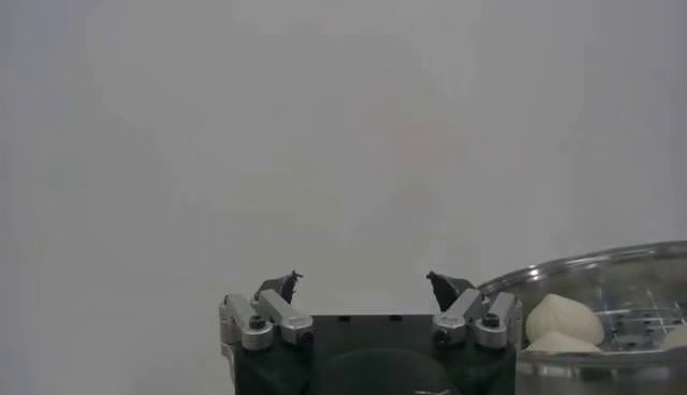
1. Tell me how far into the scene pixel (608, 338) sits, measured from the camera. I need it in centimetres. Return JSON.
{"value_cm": 37.0}
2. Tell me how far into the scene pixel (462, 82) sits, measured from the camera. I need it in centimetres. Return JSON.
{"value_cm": 62.0}
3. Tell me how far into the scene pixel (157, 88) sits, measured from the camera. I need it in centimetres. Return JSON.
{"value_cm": 59.5}
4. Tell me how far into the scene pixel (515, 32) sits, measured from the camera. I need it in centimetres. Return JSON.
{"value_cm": 62.7}
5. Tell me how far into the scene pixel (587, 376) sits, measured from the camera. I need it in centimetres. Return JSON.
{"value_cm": 21.2}
